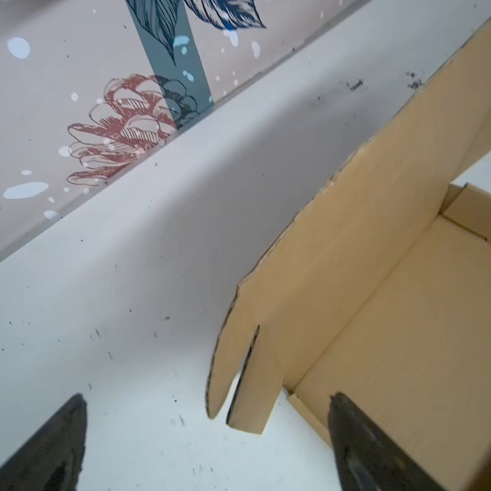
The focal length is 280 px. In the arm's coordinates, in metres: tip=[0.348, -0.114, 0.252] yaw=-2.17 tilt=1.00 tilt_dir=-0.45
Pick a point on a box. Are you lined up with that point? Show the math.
Box: pixel (420, 300)
Spot straight below the gripper: (257, 413)
Error right in the image ≈ 0.185 m
Error up in the image ≈ 0.100 m
Image right, in the arm's axes = (cos(yaw), sin(yaw)) = (cos(-2.17), sin(-2.17)) = (-0.564, -0.826)
Image up, in the arm's axes = (-sin(yaw), cos(yaw)) = (0.826, -0.564)
Move = error right · image right + error up · image up = 0.185 · (-0.564, -0.826) + 0.100 · (0.826, -0.564) = (-0.022, -0.209) m
New position = tip + move = (0.348, -0.114) + (-0.022, -0.209) = (0.326, -0.323) m
Length of the move = √((-0.022)² + (-0.209)²) = 0.210 m
Lined up (within 0.02 m)? 0.210 ≥ 0.02, so no
